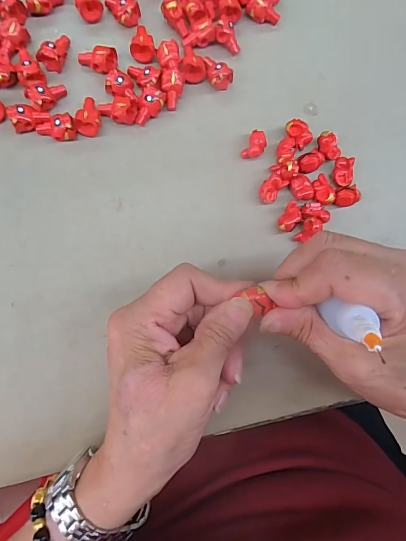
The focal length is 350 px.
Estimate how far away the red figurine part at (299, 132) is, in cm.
25.3
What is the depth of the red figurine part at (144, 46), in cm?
25.0
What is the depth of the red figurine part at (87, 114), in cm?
24.1
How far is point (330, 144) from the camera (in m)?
0.247
